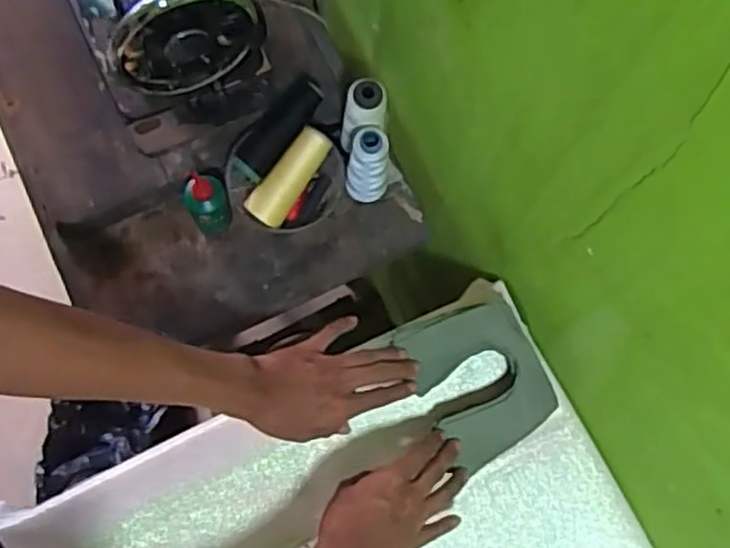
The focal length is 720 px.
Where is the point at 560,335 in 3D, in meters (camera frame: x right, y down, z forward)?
(0.199, 0.062, 0.731)

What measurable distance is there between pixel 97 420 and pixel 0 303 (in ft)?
3.194

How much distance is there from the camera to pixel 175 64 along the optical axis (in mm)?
690

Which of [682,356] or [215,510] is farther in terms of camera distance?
[215,510]

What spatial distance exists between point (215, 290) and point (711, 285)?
50.6cm

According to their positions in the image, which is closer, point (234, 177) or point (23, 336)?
point (23, 336)

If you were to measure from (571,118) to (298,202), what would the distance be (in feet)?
1.117

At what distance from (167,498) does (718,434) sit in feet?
1.640

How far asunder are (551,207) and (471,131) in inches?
6.39

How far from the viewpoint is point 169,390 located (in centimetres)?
56.8

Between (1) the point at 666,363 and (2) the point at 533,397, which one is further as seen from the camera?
(2) the point at 533,397

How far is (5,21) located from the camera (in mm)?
809

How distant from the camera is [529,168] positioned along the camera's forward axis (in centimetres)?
64.1

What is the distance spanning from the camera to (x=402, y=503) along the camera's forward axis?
2.031 feet

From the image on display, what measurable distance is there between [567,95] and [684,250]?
14.3cm

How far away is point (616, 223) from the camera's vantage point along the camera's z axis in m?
0.533

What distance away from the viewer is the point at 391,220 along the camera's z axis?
81.5 centimetres

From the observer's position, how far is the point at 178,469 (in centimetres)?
71.8

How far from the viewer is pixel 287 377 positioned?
0.622 metres

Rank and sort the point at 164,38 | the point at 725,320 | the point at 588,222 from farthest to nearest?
the point at 164,38, the point at 588,222, the point at 725,320

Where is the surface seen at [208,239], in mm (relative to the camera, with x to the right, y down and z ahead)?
(-172, -38, 793)

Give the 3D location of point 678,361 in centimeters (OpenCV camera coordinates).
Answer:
(23.5, 6.6, 54.0)

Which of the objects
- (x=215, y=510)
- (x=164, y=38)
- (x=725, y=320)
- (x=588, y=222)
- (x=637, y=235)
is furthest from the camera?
(x=215, y=510)
